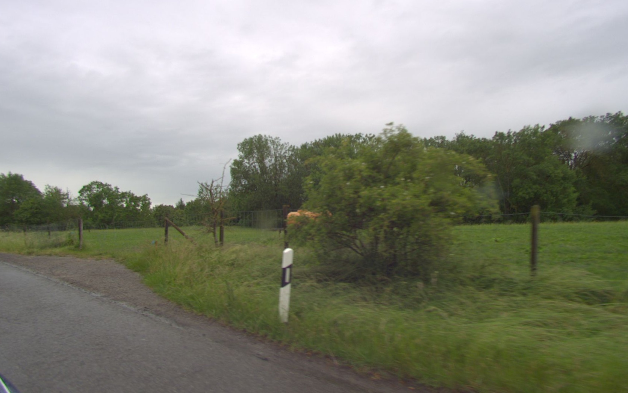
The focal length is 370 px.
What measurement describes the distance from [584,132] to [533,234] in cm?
8462

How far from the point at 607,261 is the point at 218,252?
27.5 feet

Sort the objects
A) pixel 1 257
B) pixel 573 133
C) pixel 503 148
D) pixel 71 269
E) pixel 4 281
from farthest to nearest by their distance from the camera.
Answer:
pixel 573 133 → pixel 503 148 → pixel 1 257 → pixel 71 269 → pixel 4 281

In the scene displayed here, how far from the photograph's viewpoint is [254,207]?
229ft

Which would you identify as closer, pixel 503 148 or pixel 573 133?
pixel 503 148

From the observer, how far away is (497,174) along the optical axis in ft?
17.9

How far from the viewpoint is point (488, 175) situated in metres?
5.53

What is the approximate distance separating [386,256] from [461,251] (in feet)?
5.33

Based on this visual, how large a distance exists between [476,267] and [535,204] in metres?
1.12

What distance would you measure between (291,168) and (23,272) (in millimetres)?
64020

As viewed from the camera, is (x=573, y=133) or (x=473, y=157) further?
(x=573, y=133)

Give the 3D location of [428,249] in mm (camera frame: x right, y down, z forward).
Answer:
(1694, 770, 5609)

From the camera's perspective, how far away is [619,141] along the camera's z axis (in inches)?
2927

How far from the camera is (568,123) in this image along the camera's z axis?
8068 centimetres

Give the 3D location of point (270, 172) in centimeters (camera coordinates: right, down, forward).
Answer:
(-807, -424, 6917)

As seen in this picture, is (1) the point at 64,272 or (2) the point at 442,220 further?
(1) the point at 64,272

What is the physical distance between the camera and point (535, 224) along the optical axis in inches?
191

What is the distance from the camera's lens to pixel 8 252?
14.1m

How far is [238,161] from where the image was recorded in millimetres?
76250

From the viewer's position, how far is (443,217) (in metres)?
4.27

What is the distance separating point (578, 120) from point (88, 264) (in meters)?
94.9

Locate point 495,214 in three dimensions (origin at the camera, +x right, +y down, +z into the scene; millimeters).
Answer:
(2593, 248, 5422)

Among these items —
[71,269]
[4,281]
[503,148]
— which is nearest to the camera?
[4,281]
